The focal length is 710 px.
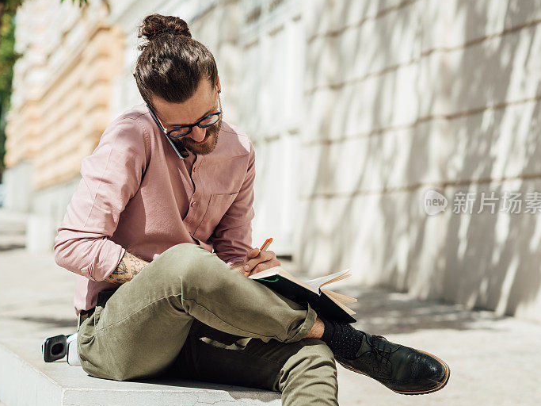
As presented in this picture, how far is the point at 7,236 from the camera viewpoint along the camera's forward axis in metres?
18.6

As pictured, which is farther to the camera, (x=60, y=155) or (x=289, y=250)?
(x=60, y=155)

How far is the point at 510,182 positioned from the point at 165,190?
467 cm

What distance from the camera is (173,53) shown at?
2480 millimetres

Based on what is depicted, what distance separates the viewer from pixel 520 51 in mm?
6546

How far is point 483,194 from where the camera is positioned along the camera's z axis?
691 cm

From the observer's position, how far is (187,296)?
2302 millimetres

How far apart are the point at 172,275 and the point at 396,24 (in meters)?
6.75

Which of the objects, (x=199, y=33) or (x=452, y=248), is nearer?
(x=452, y=248)

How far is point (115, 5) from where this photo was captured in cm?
1996

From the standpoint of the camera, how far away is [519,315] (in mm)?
6420

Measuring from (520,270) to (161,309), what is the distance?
4845mm

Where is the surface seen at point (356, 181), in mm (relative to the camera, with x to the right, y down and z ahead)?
(1092, -276, 9021)

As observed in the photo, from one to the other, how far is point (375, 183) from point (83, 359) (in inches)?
250

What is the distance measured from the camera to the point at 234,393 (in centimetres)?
253

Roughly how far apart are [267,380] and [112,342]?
0.56m

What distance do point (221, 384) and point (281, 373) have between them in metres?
0.29

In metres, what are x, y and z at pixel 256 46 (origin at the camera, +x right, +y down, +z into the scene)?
(-0.24, -2.69, 12.27)

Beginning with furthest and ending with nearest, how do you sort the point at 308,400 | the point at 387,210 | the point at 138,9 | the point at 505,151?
the point at 138,9 → the point at 387,210 → the point at 505,151 → the point at 308,400

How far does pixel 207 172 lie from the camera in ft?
9.44

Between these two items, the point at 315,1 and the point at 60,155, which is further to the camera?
the point at 60,155

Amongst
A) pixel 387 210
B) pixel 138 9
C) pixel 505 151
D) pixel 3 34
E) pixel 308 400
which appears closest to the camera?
pixel 308 400

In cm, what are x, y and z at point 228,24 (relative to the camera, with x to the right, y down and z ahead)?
(-75, -318, 1275)
